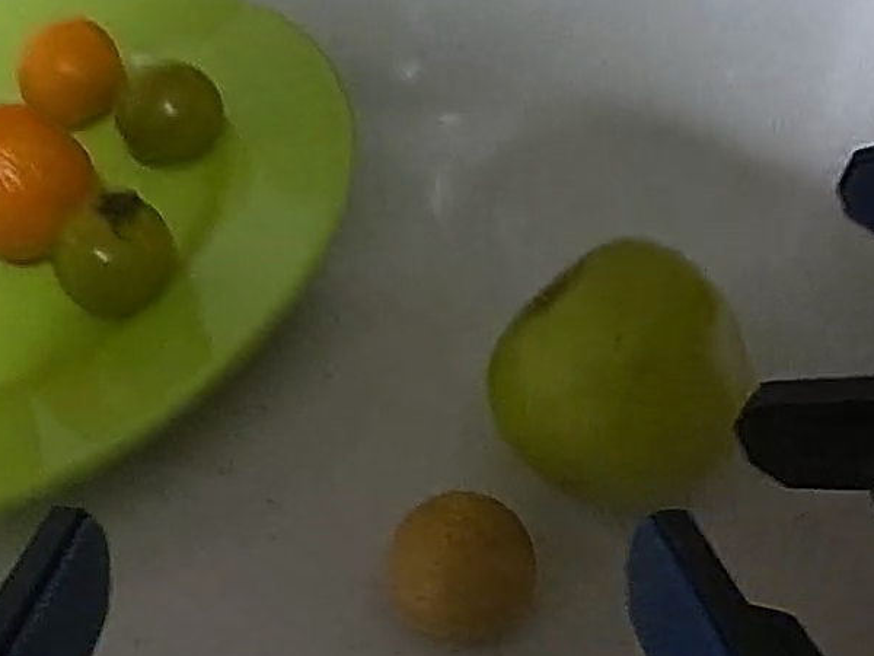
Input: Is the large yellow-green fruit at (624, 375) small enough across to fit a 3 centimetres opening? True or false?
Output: False.
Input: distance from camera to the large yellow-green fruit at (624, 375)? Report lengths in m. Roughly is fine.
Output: 0.15 metres.
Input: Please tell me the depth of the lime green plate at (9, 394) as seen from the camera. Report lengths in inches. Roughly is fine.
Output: 7 inches.
